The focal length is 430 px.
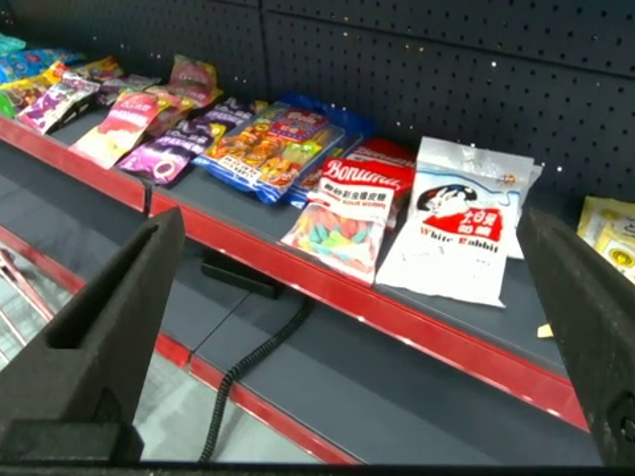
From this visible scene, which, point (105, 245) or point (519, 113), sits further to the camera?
point (105, 245)

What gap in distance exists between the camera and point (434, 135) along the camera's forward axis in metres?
0.688

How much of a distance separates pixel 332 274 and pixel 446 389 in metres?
0.463

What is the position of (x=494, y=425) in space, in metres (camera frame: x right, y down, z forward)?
(0.324, 0.342, 0.798)

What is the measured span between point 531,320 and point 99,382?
478 mm

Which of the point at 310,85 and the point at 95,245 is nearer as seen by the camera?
the point at 310,85

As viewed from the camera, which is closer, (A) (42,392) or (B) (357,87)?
(A) (42,392)

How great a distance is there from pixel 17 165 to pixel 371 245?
1346 millimetres

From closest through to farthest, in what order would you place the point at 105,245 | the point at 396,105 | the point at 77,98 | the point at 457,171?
the point at 457,171 < the point at 396,105 < the point at 77,98 < the point at 105,245

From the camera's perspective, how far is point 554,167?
614mm

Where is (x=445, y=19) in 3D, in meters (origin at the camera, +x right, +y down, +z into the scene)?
(0.168, -0.286, 0.572)

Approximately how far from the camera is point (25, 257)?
1.179 metres

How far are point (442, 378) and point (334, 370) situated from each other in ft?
0.700

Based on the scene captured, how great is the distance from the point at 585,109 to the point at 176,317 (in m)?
0.853

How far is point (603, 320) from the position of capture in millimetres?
87

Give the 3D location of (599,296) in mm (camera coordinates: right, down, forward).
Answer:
(59, 12, 92)

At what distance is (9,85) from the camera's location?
86.5 centimetres

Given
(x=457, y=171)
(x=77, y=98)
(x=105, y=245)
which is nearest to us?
(x=457, y=171)

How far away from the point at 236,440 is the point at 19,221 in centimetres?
86.6

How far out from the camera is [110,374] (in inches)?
3.27

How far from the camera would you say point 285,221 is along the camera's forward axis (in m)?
0.590

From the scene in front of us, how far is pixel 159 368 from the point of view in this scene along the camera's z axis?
1.017 metres

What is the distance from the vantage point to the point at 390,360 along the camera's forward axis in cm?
89.1
